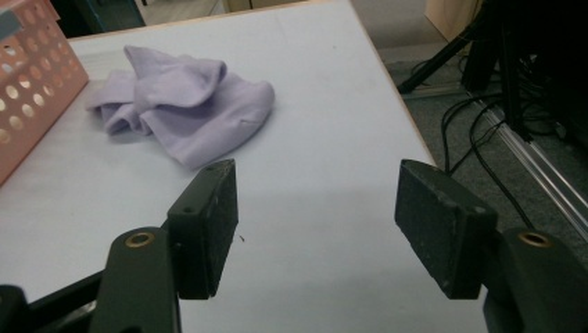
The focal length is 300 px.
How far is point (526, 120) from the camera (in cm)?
104.7
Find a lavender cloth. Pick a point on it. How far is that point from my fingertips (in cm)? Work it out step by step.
Where the fingertips would meet: at (317, 183), depth ≈ 11.2 cm
Lavender cloth: at (182, 100), depth ≈ 19.3 cm
Forward = object depth - fingertip depth = 19.3 - 11.2 = 8.1 cm
Right of the fingertips ≈ -8.0 cm
Down from the fingertips ≈ -4.9 cm
Straight-line distance = √(forward² + right² + down²) = √(8.1² + (-8.0)² + (-4.9)²) = 12.4 cm
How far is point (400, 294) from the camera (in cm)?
12.4
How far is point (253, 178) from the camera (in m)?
0.180
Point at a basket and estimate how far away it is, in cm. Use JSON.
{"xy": [43, 75], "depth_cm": 24.3}
